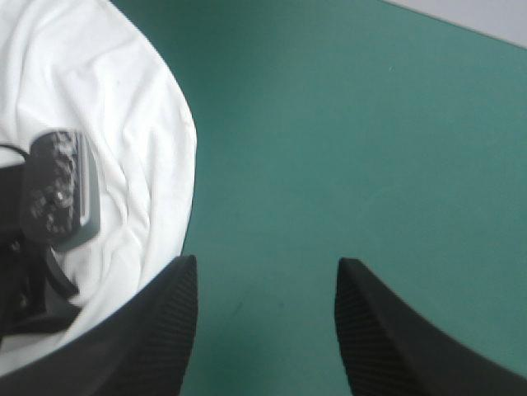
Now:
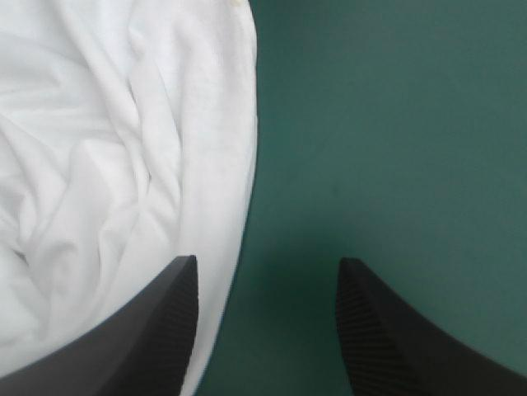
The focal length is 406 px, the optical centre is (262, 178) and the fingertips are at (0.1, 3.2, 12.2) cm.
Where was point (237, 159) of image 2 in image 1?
[183, 203]
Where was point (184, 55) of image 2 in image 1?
[155, 147]
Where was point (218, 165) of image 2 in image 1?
[172, 205]
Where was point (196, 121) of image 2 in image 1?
[160, 182]
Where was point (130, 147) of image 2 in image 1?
[118, 197]
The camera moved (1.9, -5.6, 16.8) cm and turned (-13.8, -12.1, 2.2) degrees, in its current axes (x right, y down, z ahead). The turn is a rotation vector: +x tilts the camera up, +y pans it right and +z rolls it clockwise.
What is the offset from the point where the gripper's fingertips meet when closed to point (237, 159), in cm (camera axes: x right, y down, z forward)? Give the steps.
Same point in image 1: (183, 203)
Lens distortion: small
Without the rotation = (183, 203) rotated by (13.8, 12.1, -2.2) degrees = (269, 106)
Disparity in y = 106 - 159 = -53 px
Pixels from centre = 106 - 178 = -72 px
Depth = (focal length * move down - pixels from centre * move ahead) / disparity = (406 * (-5.6) - (-72) * 16.8) / (-53) = (-2273.6 - (-1209.6)) / (-53) = -1064 / (-53) = 20.1 cm
Right of the camera = (x - centre x) * depth / focal length = (237 - 262) * 20.1 / 406 = -1.2 cm
Down from the camera = (y - centre y) * depth / focal length = (159 - 178) * 20.1 / 406 = -0.9 cm
From the fingertips = (right, down, depth) - fingertips = (-1.2, -0.9, 20.1) - (0.1, 3.2, 12.2) = (-1.3, -4.1, 7.9) cm
Would closing now pinch that exact spot? no
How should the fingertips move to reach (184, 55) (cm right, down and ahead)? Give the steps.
Same point in image 1: (155, 147)
Lens distortion: small
Without the rotation = (155, 147) rotated by (13.8, 12.1, -2.2) degrees = (238, 50)
Disparity in x = 238 - 184 = 54 px
Pixels from centre = 238 - 262 = -24 px
Depth = (focal length * move right - pixels from centre * move ahead) / disparity = (406 * 1.9 - (-24) * 16.8) / 54 = (771.4 - (-403.2)) / 54 = 1174.6 / 54 = 21.8 cm
Right of the camera = (x - centre x) * depth / focal length = (184 - 262) * 21.8 / 406 = -4.2 cm
Down from the camera = (y - centre y) * depth / focal length = (55 - 178) * 21.8 / 406 = -6.6 cm
From the fingertips = (right, down, depth) - fingertips = (-4.2, -6.6, 21.8) - (0.1, 3.2, 12.2) = (-4.3, -9.8, 9.6) cm
Would closing now pinch that exact spot? no
